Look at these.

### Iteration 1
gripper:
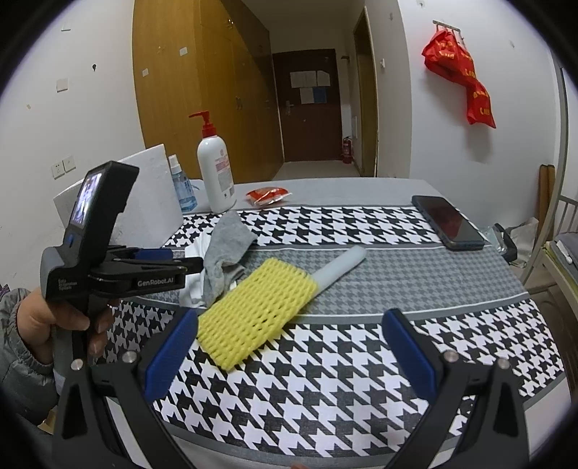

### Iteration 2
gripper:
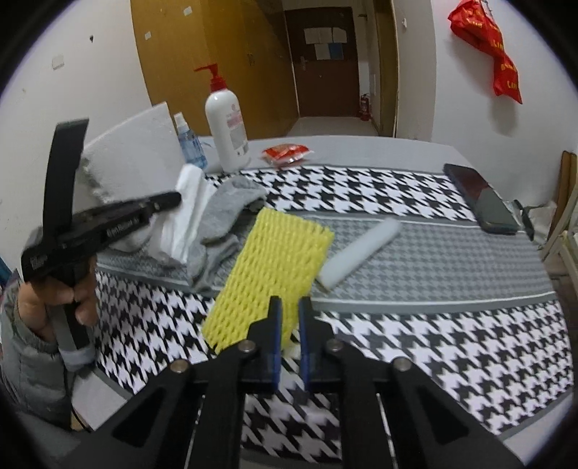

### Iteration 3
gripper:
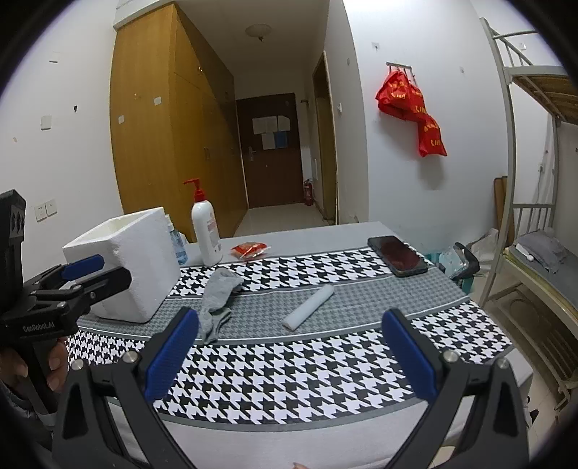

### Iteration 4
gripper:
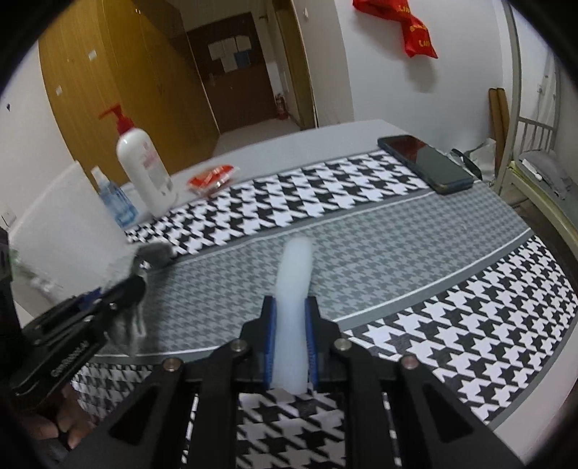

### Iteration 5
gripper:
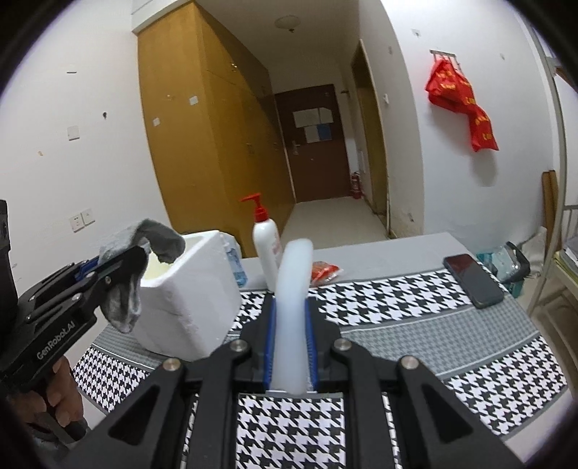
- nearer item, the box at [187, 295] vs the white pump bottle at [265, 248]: box
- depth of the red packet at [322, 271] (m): 0.44
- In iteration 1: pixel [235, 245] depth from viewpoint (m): 0.25
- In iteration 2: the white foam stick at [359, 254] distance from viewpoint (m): 0.19
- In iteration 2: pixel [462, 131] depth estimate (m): 0.84
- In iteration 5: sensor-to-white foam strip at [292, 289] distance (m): 0.12
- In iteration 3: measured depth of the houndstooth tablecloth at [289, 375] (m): 0.22
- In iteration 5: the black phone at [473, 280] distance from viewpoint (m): 0.31
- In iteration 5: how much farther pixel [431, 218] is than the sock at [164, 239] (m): 1.01
